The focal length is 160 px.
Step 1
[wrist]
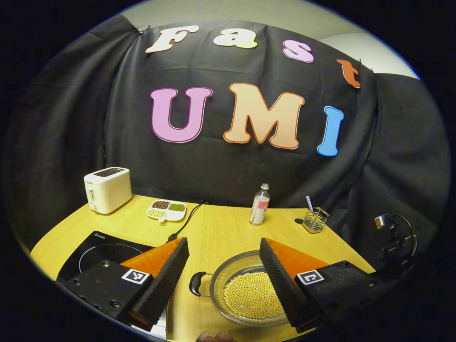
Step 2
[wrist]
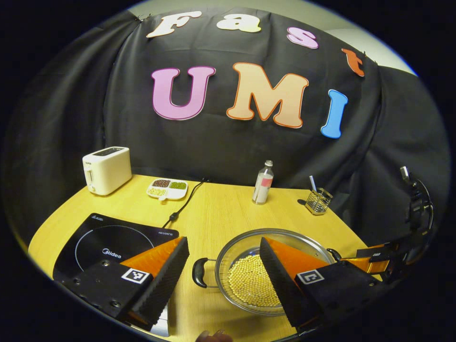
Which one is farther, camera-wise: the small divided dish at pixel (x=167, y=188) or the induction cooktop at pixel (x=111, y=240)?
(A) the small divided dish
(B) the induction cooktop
(A)
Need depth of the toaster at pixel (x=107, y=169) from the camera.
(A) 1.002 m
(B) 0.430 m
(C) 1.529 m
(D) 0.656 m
(B)
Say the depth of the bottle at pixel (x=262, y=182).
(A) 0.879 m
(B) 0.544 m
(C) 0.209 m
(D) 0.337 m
(B)
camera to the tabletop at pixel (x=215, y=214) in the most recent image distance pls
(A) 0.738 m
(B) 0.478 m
(B)
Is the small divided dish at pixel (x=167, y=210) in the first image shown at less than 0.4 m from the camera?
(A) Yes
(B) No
(B)
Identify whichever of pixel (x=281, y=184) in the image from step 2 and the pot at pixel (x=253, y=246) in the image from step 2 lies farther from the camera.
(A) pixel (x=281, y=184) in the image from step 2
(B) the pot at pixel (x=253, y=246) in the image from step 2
(A)
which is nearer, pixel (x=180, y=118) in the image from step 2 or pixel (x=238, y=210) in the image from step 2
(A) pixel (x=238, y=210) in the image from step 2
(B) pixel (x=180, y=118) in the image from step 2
(A)
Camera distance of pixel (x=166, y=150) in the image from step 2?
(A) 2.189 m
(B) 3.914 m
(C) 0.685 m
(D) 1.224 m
(C)
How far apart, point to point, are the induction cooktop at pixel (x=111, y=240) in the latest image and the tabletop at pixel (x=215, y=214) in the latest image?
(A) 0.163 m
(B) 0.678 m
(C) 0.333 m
(C)
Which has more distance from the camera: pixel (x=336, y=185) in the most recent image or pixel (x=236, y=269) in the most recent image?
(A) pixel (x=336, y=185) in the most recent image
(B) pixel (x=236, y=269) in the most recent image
(A)
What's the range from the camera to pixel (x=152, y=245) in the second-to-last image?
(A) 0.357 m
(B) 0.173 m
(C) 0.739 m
(A)
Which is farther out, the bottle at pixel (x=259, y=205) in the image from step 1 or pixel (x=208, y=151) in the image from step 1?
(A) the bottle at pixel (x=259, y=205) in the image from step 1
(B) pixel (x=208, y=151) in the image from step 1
(B)
